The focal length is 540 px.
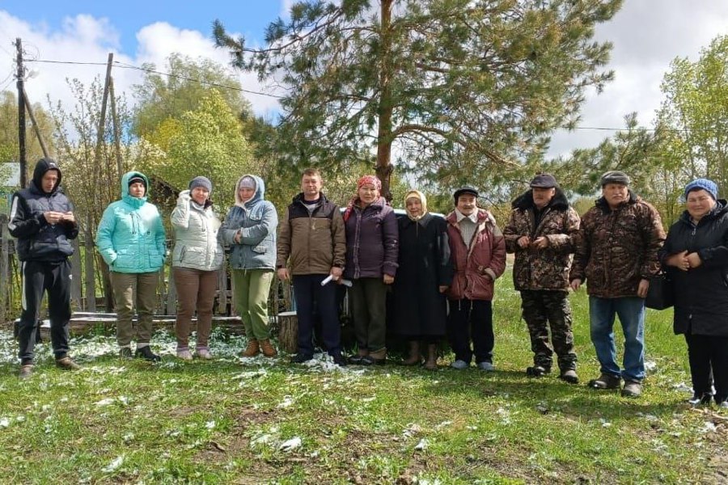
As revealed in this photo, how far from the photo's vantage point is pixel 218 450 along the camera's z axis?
305 cm

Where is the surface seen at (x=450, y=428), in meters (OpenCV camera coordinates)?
(0.55, 1.19, 3.42)

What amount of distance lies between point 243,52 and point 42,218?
4678 mm

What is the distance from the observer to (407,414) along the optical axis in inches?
145

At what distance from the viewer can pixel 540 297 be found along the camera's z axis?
4.98 meters

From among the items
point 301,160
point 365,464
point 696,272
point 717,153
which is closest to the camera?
point 365,464

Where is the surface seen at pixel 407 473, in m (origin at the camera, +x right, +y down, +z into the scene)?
(0.22, 1.20, 2.79)

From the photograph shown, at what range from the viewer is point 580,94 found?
8.52 m

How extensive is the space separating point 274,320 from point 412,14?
4.59 m

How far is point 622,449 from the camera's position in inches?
126

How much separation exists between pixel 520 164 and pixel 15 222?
6.36 m

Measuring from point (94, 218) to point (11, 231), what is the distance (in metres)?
3.88

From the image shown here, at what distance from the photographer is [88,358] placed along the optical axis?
5434 mm

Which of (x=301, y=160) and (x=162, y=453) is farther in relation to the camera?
(x=301, y=160)

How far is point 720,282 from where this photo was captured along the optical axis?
3943mm

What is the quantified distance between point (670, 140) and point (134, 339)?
8.43 meters

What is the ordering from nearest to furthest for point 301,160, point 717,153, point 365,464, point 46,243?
point 365,464 → point 46,243 → point 301,160 → point 717,153

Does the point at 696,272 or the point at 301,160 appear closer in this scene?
the point at 696,272

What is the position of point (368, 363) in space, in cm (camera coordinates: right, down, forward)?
(4, 117, 520)

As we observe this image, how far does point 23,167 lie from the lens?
55.0ft

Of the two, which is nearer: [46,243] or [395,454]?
[395,454]

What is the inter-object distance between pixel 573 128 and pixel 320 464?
7515 mm

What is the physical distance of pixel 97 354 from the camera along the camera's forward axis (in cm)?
559
